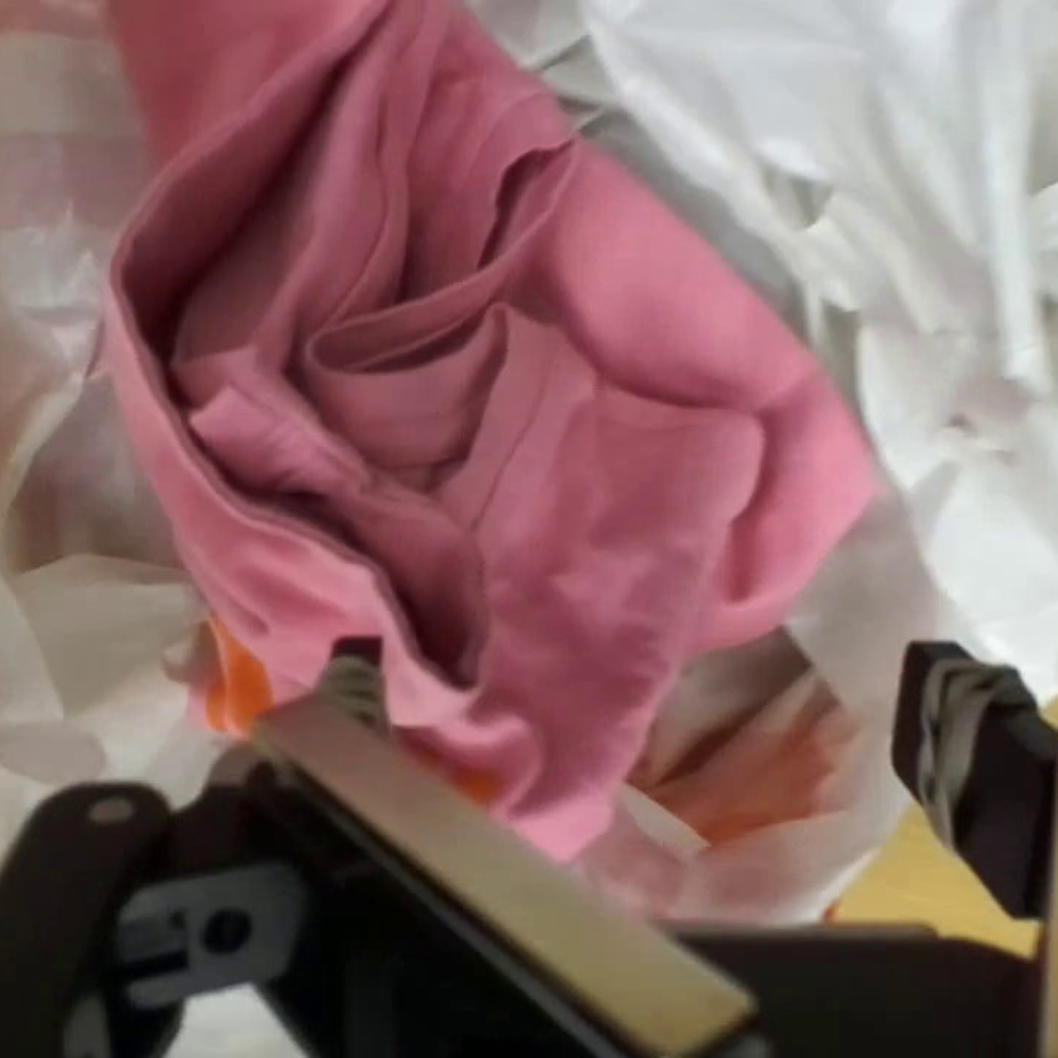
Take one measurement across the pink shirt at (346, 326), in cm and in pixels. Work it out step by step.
Real span ≈ 17.7 cm
Edges: (144, 126), (687, 662)
Apparent span = √((687 − 144)² + (662 − 126)²) = 763 px
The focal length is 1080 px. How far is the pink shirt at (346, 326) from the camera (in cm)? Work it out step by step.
Distance = focal length × real span / apparent span = 1080 × 17.7 / 763 = 25.1 cm
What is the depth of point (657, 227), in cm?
24.9
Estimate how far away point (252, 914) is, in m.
0.111
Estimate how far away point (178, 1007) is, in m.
0.111
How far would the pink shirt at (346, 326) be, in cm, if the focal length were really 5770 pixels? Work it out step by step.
Distance = focal length × real span / apparent span = 5770 × 17.7 / 763 = 133.9 cm
